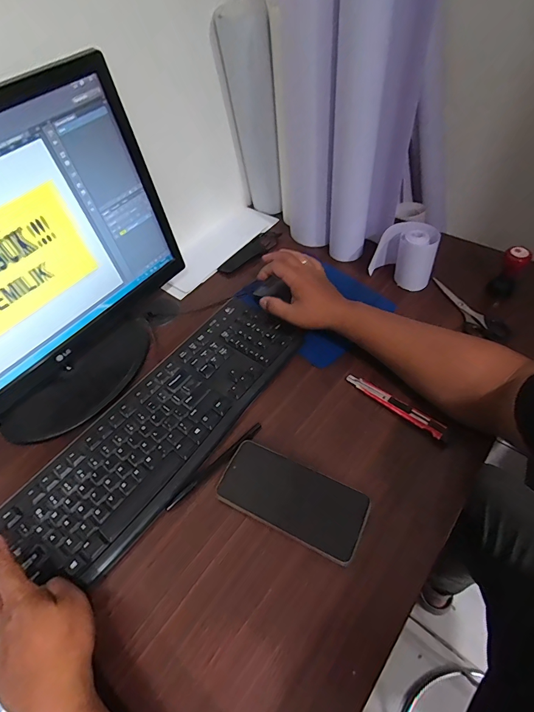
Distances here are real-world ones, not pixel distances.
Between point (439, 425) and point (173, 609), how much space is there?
359 mm

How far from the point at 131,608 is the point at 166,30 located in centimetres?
78.6

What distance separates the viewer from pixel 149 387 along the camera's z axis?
51.8cm

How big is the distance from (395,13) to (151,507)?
0.626 meters

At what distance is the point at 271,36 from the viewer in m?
0.550

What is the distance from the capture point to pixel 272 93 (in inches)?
23.60

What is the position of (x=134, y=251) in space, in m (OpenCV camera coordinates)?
(-0.181, -0.142, 0.505)

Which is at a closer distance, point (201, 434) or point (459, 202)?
point (201, 434)

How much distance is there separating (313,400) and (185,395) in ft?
0.570

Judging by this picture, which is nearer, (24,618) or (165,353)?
(24,618)

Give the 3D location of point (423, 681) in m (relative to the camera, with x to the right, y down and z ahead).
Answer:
(0.373, 0.778, 0.885)

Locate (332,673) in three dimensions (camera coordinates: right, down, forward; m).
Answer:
(0.059, 0.289, 0.337)

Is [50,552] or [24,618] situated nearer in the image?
[24,618]

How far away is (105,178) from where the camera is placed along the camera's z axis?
435mm

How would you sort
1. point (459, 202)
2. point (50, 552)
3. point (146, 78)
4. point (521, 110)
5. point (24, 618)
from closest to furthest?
1. point (24, 618)
2. point (50, 552)
3. point (521, 110)
4. point (146, 78)
5. point (459, 202)

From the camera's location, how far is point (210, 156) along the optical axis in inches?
27.91

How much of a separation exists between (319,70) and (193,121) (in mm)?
276

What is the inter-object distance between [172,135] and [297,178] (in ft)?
0.819

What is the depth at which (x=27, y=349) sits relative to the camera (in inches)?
17.90

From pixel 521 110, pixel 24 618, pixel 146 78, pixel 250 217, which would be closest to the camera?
pixel 24 618

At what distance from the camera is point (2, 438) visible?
515 mm

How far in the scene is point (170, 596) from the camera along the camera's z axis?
0.383 meters

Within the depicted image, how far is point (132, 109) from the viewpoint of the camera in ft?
2.115
